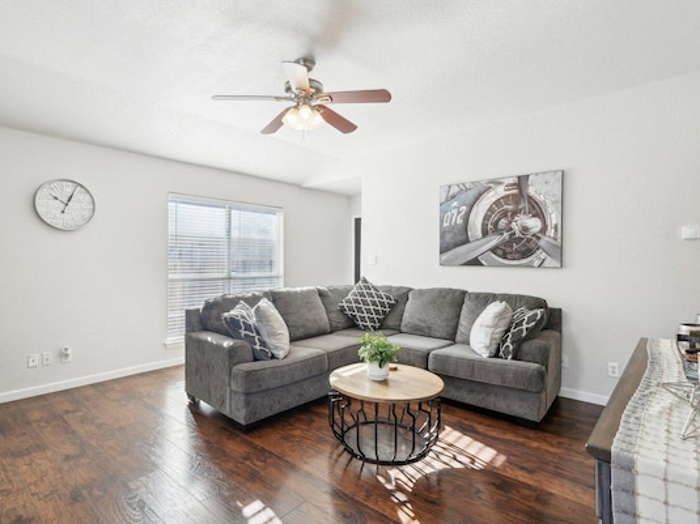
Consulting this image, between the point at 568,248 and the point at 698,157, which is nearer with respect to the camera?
the point at 698,157

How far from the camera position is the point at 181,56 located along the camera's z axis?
8.00 feet

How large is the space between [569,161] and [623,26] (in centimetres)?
129

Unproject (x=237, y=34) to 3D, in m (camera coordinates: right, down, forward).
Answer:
(-0.69, -1.39, 2.23)

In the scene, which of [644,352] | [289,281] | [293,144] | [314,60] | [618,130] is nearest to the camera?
[644,352]

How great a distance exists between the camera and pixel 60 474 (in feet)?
6.69

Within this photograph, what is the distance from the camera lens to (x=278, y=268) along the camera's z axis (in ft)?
18.3

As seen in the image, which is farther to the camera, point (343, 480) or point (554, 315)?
point (554, 315)

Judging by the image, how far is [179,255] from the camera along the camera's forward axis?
438 centimetres

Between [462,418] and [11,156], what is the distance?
14.6ft

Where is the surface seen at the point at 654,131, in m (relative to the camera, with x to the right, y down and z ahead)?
(2.36, -1.02, 3.09)

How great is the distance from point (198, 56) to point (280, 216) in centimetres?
321

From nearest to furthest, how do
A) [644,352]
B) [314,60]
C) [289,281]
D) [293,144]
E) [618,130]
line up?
[644,352] < [314,60] < [618,130] < [293,144] < [289,281]

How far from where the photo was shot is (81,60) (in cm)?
243

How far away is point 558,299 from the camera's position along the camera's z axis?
11.6 ft

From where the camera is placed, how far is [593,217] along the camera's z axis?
3346 mm

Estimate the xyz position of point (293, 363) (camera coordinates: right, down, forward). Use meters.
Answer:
(-0.44, 0.79, 2.88)

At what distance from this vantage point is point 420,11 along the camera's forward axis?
2092 millimetres

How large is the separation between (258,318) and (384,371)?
110cm

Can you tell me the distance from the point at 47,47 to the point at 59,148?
4.66 ft

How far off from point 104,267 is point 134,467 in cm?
231

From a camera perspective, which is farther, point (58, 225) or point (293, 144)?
point (293, 144)

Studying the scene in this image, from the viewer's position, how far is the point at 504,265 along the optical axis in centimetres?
379
